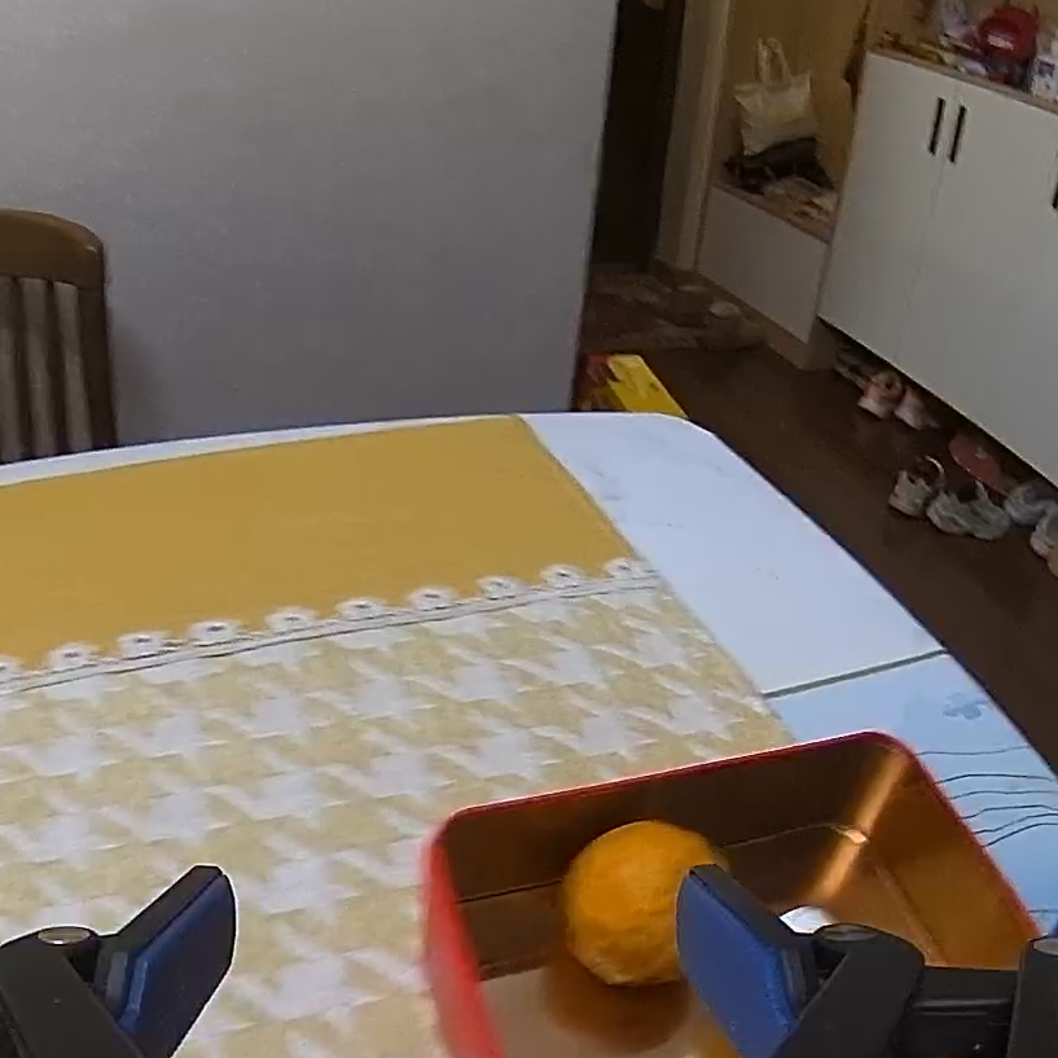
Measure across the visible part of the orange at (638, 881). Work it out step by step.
Actual size ~ 5.3 cm
Edges: (600, 978), (662, 822)
Size in the image = sqrt((662 - 600)**2 + (978 - 822)**2) = 168 px
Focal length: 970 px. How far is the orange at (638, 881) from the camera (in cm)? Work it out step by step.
Distance from the camera = focal length * actual size / size in the image = 970 * 5.3 / 168 = 30.6 cm
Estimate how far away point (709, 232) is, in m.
2.870
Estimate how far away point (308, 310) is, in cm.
123.3
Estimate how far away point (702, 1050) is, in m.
0.299
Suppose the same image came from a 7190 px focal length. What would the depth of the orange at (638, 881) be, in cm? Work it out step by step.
Distance from the camera = focal length * actual size / size in the image = 7190 * 5.3 / 168 = 226.8 cm
